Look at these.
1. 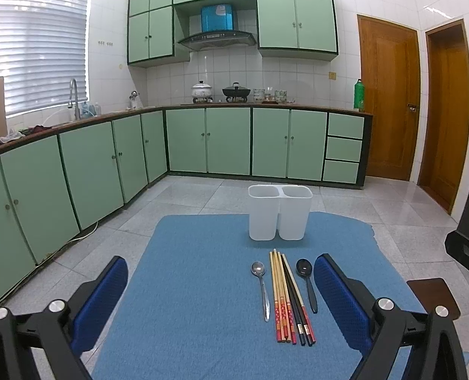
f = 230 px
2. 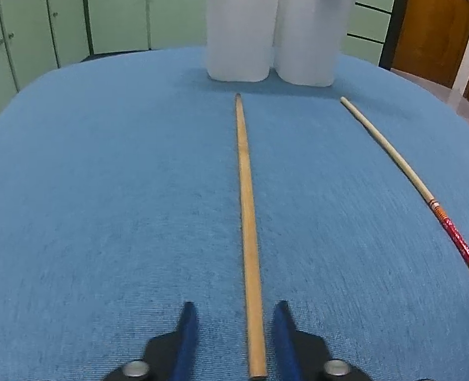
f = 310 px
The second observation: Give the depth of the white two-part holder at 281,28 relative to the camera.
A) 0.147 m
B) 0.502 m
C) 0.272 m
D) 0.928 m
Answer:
C
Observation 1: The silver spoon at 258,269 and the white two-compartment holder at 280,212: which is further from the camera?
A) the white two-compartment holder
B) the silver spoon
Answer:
A
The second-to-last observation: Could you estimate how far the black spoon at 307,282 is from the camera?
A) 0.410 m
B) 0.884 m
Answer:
A
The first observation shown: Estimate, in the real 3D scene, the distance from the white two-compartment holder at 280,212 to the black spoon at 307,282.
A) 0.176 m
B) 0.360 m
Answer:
A
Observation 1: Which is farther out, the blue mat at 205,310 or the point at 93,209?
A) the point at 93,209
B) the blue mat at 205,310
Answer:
A
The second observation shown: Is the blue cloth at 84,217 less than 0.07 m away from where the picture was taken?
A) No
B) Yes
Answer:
A
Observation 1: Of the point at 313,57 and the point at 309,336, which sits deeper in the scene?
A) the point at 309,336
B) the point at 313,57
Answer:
B
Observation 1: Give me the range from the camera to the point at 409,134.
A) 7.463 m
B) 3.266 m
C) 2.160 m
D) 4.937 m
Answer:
C
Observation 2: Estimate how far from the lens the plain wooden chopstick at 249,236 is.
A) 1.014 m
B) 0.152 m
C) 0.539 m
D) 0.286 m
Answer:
B
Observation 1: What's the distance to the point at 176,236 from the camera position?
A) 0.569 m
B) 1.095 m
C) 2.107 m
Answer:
A
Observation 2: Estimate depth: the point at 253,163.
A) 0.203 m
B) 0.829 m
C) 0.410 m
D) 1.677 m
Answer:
A
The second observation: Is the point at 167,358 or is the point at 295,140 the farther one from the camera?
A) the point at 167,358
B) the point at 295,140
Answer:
B
